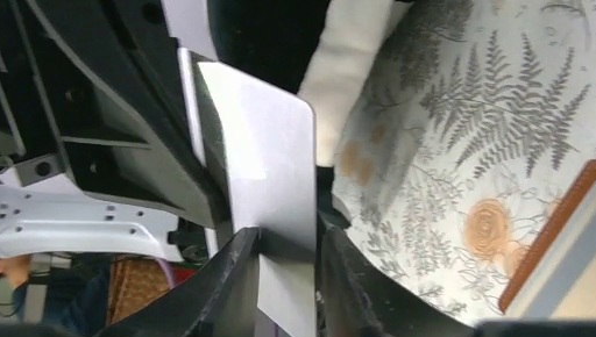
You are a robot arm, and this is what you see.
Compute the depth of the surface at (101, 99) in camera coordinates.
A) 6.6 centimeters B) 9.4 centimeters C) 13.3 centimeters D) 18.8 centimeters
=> D
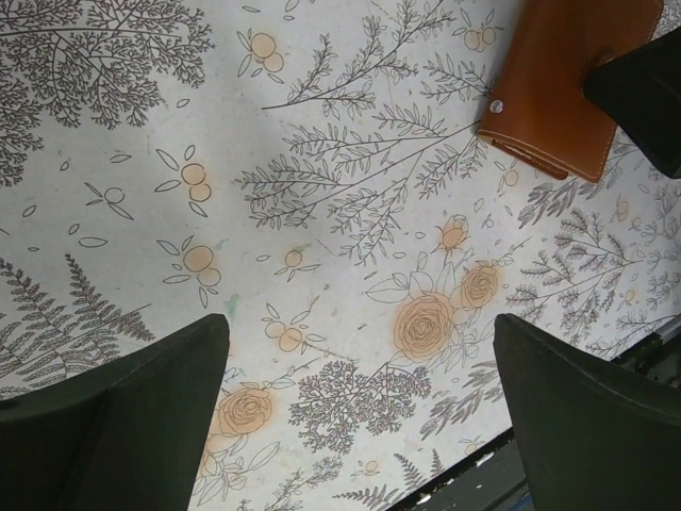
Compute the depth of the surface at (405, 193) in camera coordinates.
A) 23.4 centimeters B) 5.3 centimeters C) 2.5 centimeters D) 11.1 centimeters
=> A
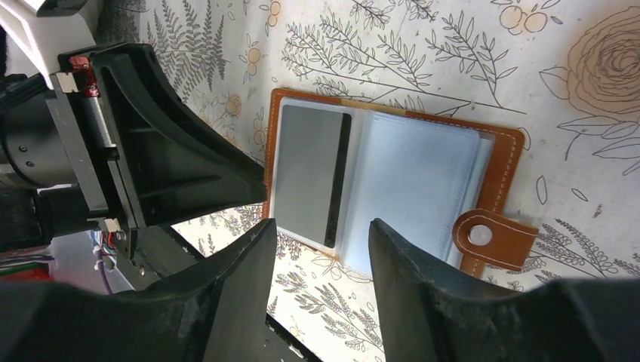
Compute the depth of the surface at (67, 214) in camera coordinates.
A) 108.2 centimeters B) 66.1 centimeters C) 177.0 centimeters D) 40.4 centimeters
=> D
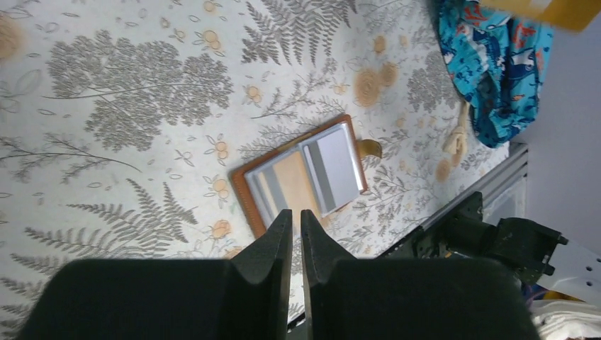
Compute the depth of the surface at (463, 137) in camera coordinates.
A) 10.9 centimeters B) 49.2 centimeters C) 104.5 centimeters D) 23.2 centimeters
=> B
